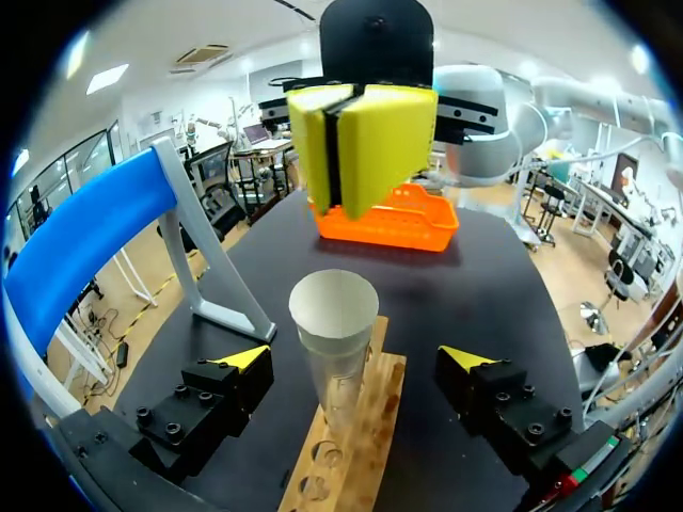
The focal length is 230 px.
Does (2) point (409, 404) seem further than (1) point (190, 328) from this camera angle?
No

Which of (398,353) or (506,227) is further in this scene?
(506,227)

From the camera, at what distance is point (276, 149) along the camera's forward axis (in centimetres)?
165.1

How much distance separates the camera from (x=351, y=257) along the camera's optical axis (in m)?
0.424

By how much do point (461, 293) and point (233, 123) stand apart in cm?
309.3

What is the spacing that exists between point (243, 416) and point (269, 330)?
22.7 centimetres

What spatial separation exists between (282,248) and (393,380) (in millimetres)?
337

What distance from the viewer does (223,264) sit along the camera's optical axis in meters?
0.216

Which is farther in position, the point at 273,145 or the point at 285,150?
the point at 285,150

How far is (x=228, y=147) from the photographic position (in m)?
1.069

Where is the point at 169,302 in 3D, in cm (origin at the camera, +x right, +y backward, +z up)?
(-141.5, -131.2, -27.4)

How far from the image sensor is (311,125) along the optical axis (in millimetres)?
56

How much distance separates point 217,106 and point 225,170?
173.5 cm

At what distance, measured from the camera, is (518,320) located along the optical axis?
0.294m

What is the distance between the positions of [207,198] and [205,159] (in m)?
0.246

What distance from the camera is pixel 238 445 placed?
16.9 cm

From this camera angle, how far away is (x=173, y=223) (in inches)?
8.00

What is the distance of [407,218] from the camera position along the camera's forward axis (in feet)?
1.285

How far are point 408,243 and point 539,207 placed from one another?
12.243 feet

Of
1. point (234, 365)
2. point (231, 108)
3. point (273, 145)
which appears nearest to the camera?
point (234, 365)

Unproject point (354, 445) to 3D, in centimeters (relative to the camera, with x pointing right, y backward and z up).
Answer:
(0.2, -17.0, -17.4)

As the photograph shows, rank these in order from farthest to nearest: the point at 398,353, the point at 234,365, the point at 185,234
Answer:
the point at 185,234 → the point at 398,353 → the point at 234,365

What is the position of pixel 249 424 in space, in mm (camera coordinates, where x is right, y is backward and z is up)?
(-117, -192, -179)
